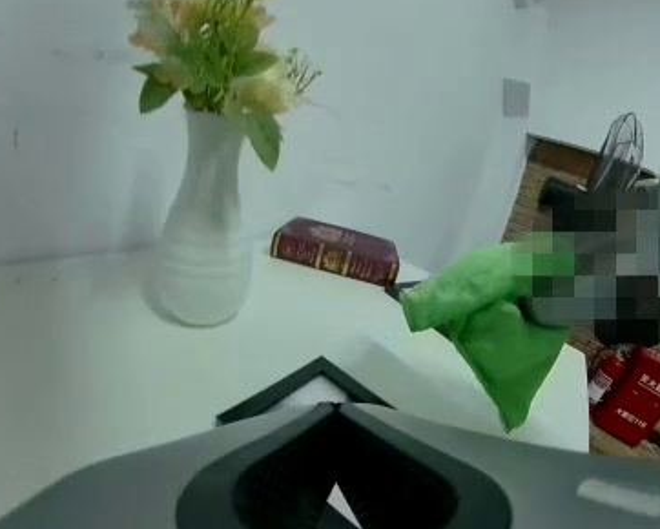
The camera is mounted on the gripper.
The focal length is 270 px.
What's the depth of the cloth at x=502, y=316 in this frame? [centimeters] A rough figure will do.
16
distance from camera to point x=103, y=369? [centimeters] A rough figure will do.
18
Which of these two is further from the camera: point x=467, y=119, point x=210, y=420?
point x=467, y=119
